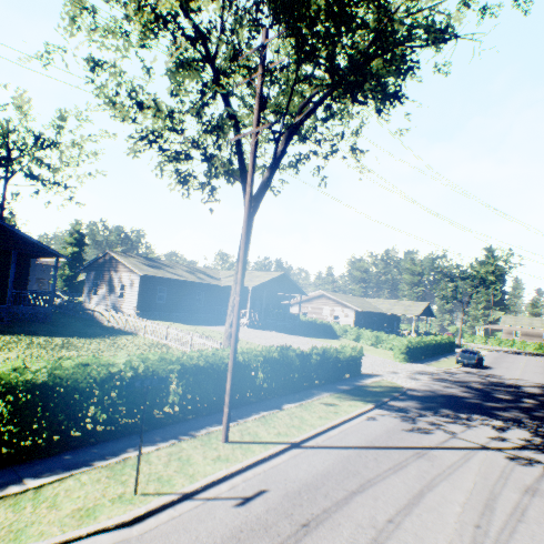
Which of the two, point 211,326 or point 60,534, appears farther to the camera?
point 211,326

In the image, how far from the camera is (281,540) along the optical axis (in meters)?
5.97

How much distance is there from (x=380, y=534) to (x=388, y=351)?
119 ft

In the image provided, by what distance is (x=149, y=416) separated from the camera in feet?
34.1

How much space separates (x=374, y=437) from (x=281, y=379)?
4898 mm

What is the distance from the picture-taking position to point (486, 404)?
18.2m

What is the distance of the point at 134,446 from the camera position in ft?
29.0

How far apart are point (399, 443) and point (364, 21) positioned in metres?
15.8

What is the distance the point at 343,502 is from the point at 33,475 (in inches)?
257

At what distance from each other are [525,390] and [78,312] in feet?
114

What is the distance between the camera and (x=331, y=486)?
26.3 feet

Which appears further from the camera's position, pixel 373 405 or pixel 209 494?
pixel 373 405

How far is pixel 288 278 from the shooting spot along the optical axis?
138 ft

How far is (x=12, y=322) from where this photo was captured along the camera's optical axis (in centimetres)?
2122

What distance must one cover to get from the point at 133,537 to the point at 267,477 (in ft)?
11.1

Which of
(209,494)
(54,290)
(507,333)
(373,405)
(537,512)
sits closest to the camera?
(209,494)

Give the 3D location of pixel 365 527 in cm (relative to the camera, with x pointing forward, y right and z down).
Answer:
(657, 180, 494)

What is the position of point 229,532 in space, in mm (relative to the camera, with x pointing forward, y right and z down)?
(6031, -764, 4656)

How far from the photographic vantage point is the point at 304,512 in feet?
22.6

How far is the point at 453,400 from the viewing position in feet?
60.6

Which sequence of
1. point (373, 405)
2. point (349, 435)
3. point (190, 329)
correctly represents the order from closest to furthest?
point (349, 435) → point (373, 405) → point (190, 329)

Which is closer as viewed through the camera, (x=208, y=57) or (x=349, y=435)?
(x=349, y=435)

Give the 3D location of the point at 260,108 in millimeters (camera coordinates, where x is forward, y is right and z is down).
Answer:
(10552, -349, -4661)
